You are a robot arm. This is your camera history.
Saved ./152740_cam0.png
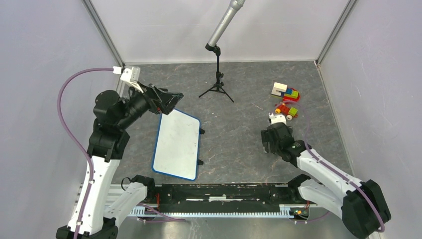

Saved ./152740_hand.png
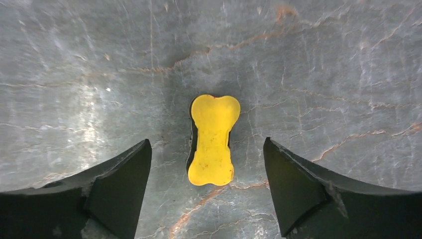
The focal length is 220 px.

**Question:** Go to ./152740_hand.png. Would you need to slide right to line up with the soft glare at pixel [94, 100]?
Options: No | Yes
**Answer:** No

